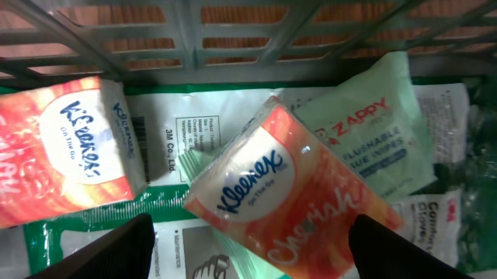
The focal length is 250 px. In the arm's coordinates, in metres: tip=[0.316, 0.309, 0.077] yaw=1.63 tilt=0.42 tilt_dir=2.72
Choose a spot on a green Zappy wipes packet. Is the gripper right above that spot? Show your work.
Green Zappy wipes packet: at (369, 132)
Spot straight below the gripper: (248, 228)
Offset right in the image: about 0.067 m
Offset up in the image: about 0.034 m
Image right, in the arm's axes = (cos(yaw), sin(yaw)) = (cos(1.63), sin(1.63)) = (-0.059, 0.998)
Image up, in the arm's axes = (-sin(yaw), cos(yaw)) = (-0.998, -0.059)
Move = offset right * image right + offset up * image up = 0.067 * (-0.059, 0.998) + 0.034 * (-0.998, -0.059) = (-0.038, 0.065) m
Goal = tip + move = (0.316, 0.309) + (-0.038, 0.065) = (0.278, 0.374) m
Distance to move = sqrt((-0.038)^2 + 0.065^2) = 0.075 m
Lined up (within 0.02 m)? 0.075 >= 0.02, so no
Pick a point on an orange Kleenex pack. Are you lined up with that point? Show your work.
Orange Kleenex pack: at (288, 194)
Spot straight below the gripper: (248, 228)
Offset right in the image: about 0.014 m
Offset up in the image: about 0.013 m
Image right, in the arm's axes = (cos(yaw), sin(yaw)) = (cos(1.63), sin(1.63)) = (-0.059, 0.998)
Image up, in the arm's axes = (-sin(yaw), cos(yaw)) = (-0.998, -0.059)
Move = offset right * image right + offset up * image up = 0.014 * (-0.059, 0.998) + 0.013 * (-0.998, -0.059) = (-0.014, 0.013) m
Goal = tip + move = (0.316, 0.309) + (-0.014, 0.013) = (0.302, 0.322) m
Distance to move = sqrt((-0.014)^2 + 0.013^2) = 0.019 m
Lined up (within 0.02 m)? 0.019 < 0.02, so yes
